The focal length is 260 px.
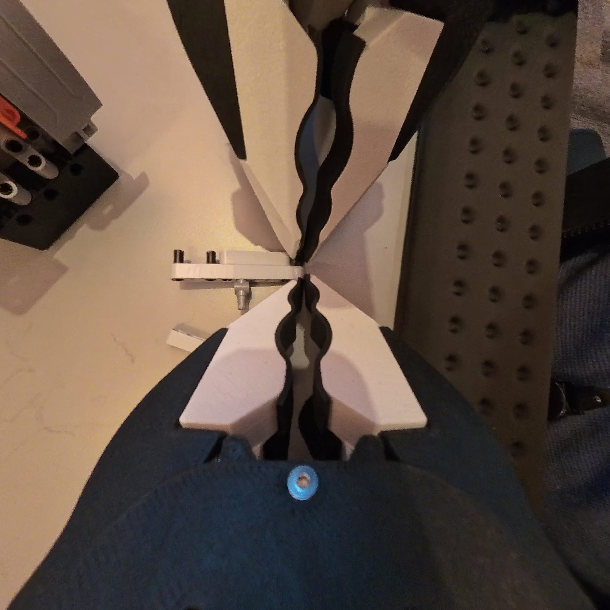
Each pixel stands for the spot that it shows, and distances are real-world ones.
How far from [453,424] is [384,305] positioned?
0.105 m

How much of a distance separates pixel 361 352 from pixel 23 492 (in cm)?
18.4

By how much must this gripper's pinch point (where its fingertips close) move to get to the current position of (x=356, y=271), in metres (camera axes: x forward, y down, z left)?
(0.009, -0.006, -0.032)

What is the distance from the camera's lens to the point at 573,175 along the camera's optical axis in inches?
6.83

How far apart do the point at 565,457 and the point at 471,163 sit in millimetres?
194

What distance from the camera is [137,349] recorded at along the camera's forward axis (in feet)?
0.460

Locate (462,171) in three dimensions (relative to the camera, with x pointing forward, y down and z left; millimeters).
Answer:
(152, -79, -93)

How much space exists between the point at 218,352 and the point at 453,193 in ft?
0.513

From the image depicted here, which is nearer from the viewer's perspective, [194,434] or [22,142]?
[194,434]

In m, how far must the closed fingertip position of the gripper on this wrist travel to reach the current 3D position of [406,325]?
0.067

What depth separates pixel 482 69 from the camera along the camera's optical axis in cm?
15.7

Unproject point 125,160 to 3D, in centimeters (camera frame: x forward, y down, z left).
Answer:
(14.4, -8.1, 10.1)

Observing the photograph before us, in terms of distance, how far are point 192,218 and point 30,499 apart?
0.166 meters

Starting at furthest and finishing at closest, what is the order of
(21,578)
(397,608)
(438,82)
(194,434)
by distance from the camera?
1. (21,578)
2. (438,82)
3. (194,434)
4. (397,608)

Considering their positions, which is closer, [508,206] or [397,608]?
[397,608]

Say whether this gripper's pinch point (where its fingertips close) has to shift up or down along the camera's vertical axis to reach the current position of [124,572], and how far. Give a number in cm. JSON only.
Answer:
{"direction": "down", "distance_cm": 5.6}

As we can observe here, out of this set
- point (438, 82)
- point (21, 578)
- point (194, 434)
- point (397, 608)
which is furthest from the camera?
point (21, 578)

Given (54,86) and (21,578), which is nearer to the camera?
(54,86)

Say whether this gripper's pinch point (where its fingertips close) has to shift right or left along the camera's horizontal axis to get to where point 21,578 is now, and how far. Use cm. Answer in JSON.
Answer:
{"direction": "left", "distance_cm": 14.1}

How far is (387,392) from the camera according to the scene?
71mm

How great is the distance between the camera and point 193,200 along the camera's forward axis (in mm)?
149

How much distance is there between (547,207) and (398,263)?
3.85 inches

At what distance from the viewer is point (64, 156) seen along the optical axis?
0.118 meters

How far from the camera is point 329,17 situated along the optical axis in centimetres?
8.8

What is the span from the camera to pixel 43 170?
0.109 meters

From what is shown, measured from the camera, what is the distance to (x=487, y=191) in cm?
15.4

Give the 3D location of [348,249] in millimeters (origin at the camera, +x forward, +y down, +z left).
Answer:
(161, -35, -27)
